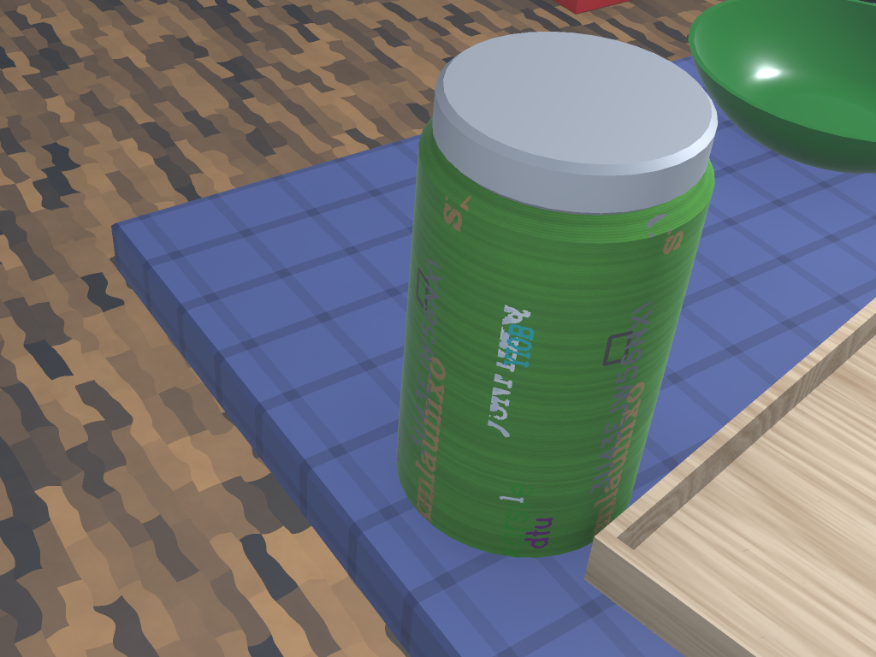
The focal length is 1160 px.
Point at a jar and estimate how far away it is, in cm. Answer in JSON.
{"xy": [546, 283], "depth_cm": 30.1}
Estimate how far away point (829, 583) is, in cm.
37.3
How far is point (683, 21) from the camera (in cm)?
238.7
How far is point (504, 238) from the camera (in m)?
0.296
